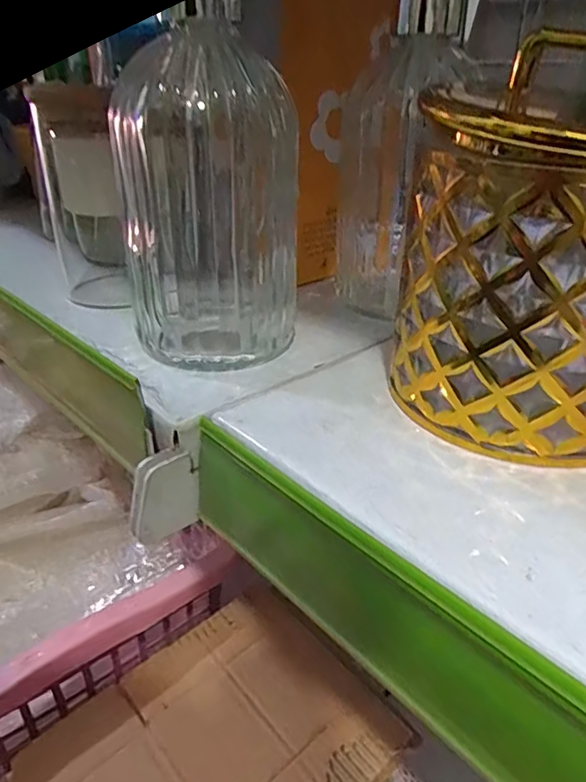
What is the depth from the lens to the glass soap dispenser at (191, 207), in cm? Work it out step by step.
Edge pixels: (202, 0), (202, 369)
True span across the line of sight ≈ 16.2 cm
Span in the image = 369 − 0 = 369 px
Focal length ≈ 560 px
Depth = focal length × true span / span in the image = 560 × 16.2 / 369 = 24.6 cm
